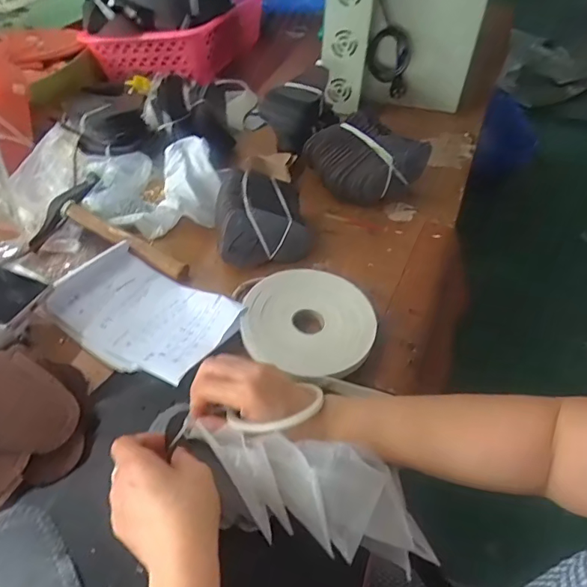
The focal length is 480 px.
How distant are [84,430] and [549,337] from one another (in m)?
1.466

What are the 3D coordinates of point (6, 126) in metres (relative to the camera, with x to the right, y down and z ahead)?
(-0.512, -0.299, 0.860)

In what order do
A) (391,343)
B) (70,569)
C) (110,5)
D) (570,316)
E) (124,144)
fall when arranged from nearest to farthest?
(70,569)
(391,343)
(124,144)
(110,5)
(570,316)

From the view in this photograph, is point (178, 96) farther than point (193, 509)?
Yes

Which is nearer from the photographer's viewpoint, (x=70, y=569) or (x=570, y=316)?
(x=70, y=569)

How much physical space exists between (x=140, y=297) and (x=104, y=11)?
685 millimetres

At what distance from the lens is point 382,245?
72.0 centimetres

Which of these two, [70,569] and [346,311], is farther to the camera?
[346,311]

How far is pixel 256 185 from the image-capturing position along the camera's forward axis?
2.166 feet

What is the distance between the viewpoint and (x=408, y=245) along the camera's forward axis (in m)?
0.725

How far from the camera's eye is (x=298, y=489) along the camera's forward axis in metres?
0.391

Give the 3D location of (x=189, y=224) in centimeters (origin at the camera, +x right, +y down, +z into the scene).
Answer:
(-15.8, -10.5, 72.7)

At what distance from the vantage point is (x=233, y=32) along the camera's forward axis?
3.857ft

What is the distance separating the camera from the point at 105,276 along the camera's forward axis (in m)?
0.638

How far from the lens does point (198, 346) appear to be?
0.553 meters

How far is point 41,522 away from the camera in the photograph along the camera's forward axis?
1.344ft

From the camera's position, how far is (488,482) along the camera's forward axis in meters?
0.423

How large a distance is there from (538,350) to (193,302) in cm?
130.2

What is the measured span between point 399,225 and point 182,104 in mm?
425

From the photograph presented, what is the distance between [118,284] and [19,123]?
1.543 feet

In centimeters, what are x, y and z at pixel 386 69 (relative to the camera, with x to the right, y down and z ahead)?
(19.5, -46.8, 100.6)

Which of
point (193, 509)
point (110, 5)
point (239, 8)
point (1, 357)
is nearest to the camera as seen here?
point (193, 509)

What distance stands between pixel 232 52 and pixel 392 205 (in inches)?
28.44
